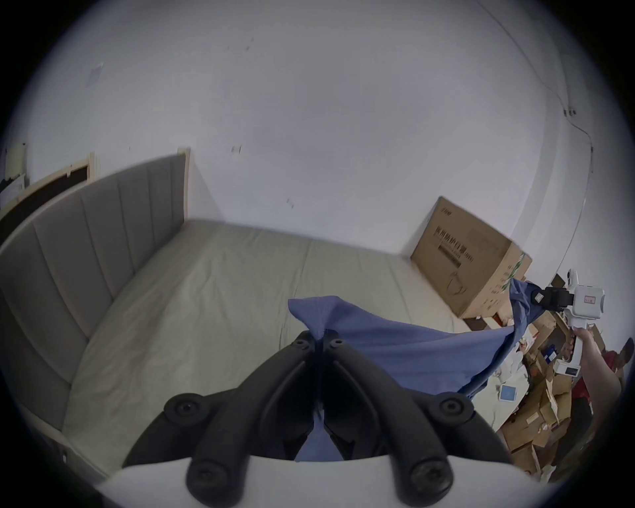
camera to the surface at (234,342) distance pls About 0.429 metres.
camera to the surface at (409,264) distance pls About 1.181 metres.
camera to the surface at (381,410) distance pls About 0.045 metres.
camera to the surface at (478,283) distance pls About 0.721 metres.
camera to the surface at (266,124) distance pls About 0.736 metres.
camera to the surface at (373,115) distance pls About 0.763 metres.
